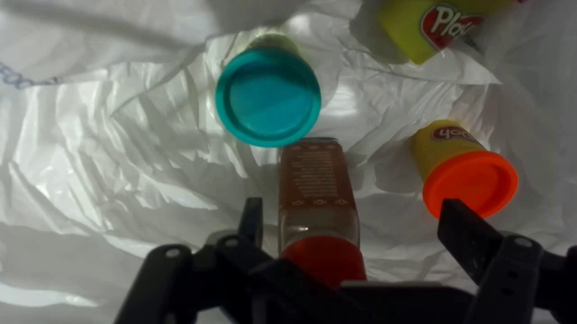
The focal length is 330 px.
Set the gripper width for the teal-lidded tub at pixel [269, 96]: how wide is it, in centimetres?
5.0
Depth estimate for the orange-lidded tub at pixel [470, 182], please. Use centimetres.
19.1
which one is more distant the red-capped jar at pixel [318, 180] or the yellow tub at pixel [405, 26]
red-capped jar
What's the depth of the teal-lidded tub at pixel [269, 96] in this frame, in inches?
6.3
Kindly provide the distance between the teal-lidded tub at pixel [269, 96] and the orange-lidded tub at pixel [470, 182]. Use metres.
0.126
